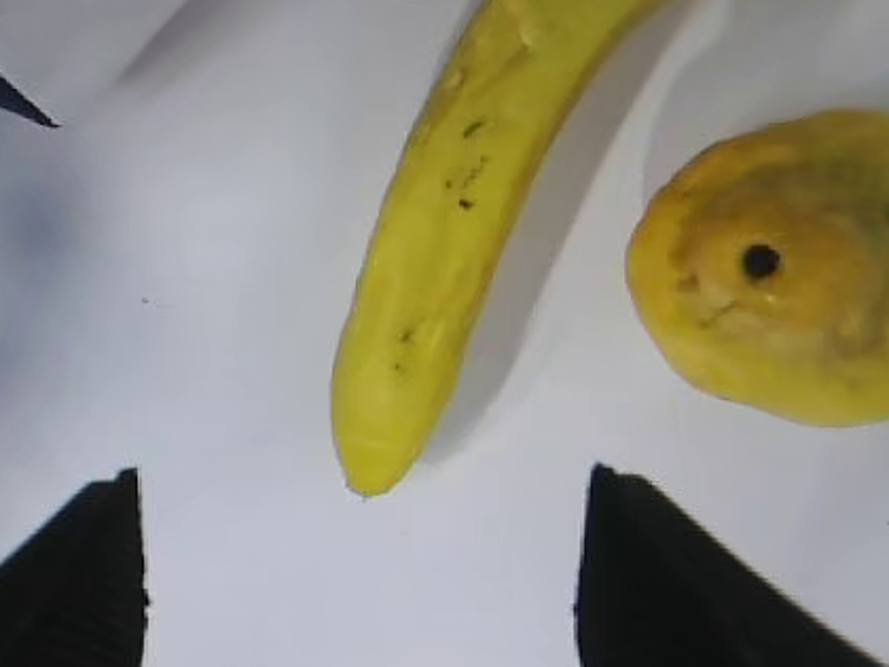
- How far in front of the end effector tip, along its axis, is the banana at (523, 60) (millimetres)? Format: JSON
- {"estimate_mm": 132}
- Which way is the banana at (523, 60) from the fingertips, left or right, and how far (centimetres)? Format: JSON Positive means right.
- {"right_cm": 4}
